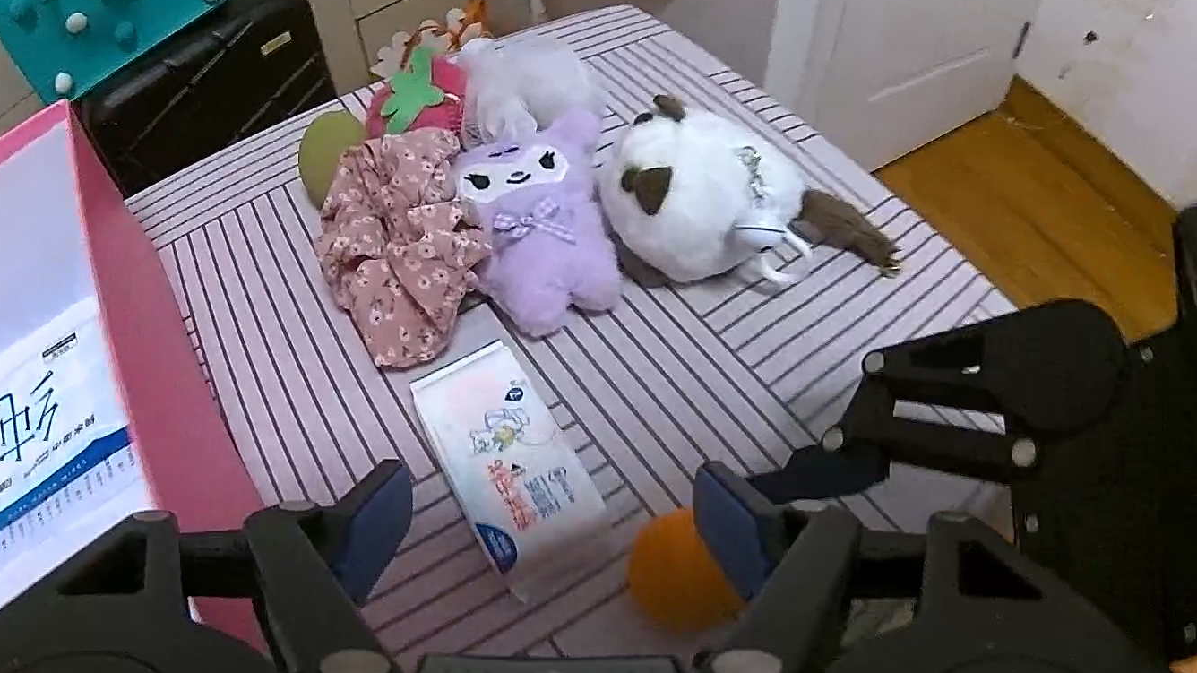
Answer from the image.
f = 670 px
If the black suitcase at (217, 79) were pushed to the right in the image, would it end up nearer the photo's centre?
yes
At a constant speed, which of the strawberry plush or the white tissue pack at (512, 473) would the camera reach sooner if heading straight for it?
the white tissue pack
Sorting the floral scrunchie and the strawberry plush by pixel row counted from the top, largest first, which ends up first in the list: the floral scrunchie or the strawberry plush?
the floral scrunchie
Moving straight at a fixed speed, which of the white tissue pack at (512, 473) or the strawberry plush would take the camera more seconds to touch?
the strawberry plush
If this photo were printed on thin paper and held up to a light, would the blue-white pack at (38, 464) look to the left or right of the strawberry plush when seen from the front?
left
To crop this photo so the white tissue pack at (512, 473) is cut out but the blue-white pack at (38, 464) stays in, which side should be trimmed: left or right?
right
